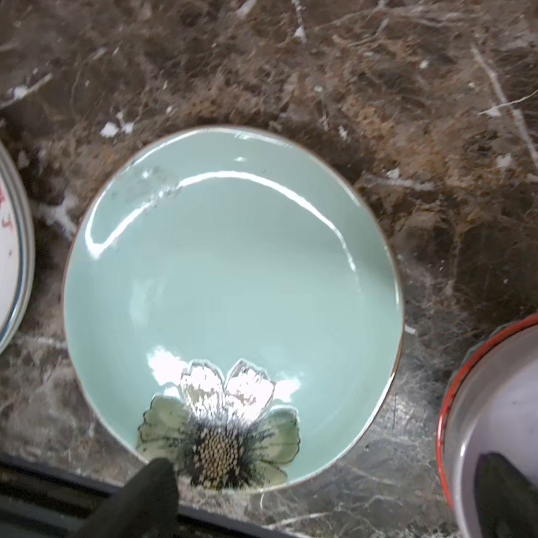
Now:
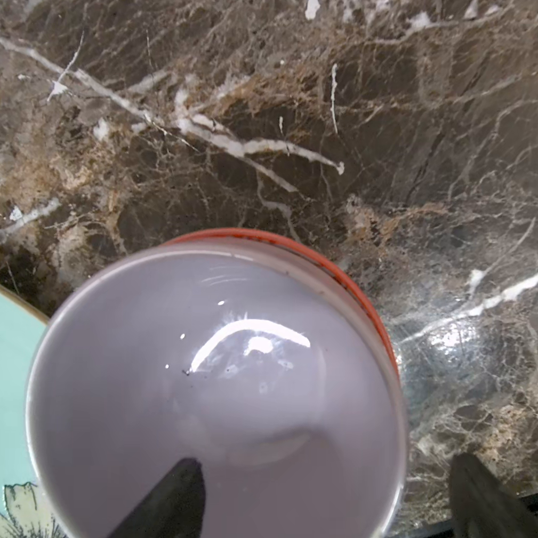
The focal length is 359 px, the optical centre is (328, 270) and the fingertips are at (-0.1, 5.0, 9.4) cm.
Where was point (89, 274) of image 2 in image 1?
[417, 253]
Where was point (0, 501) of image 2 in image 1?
[228, 370]
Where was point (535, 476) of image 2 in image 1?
out of view
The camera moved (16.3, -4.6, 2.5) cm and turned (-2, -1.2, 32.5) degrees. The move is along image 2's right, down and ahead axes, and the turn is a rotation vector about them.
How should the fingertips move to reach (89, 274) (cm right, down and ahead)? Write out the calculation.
In image 1: (417, 253)
Lens distortion: small
Without the rotation = (417, 253) rotated by (2, 1.2, -32.5) degrees = (398, 193)
Disparity in x = 398 - 89 = 309 px
Pixels from centre = 398 - 328 = 70 px
Depth = (focal length * move right - pixels from centre * move ahead) / disparity = (359 * 16.3 - 70 * 2.5) / 309 = (5851.7 - 175) / 309 = 5676.7 / 309 = 18.4 cm
Right of the camera = (x - centre x) * depth / focal length = (89 - 328) * 18.4 / 359 = -12.2 cm
Down from the camera = (y - centre y) * depth / focal length = (274 - 270) * 18.4 / 359 = 0.2 cm
Offset = (right, down, depth) - fingertips = (-12.2, 0.2, 18.4) - (-0.1, 5.0, 9.4) = (-12.1, -4.8, 9.0) cm
Between the fingers? no
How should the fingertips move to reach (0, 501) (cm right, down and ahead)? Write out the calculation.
In image 1: (228, 370)
Lens distortion: small
Without the rotation = (228, 370) rotated by (2, 1.2, -32.5) degrees = (301, 392)
Disparity in x = 301 - 0 = 301 px
Pixels from centre = 301 - 328 = -27 px
Depth = (focal length * move right - pixels from centre * move ahead) / disparity = (359 * 16.3 - (-27) * 2.5) / 301 = (5851.7 - (-67.5)) / 301 = 5919.2 / 301 = 19.7 cm
Right of the camera ~ -18.1 cm
Down from the camera ~ 11.9 cm
Offset = (right, down, depth) - fingertips = (-18.1, 11.9, 19.7) - (-0.1, 5.0, 9.4) = (-18.0, 6.9, 10.3) cm
Between the fingers? no
